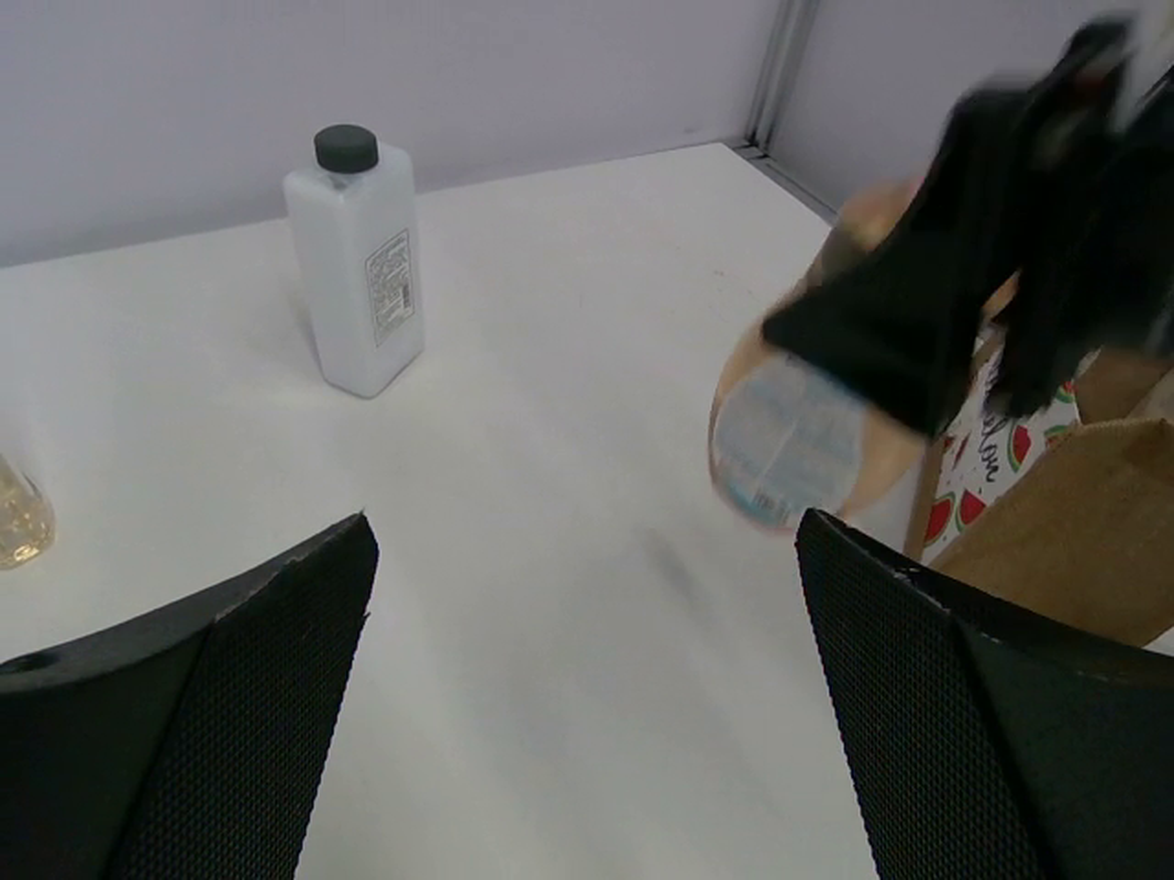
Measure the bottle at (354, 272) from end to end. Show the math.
True size ≈ 18.2 cm
Endpoints: (344, 125), (364, 397)
Size in pixels = sqrt((364 - 344)^2 + (397 - 125)^2) = 273 px
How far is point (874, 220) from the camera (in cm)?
24.6
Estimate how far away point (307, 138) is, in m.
0.64
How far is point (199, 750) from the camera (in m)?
0.08
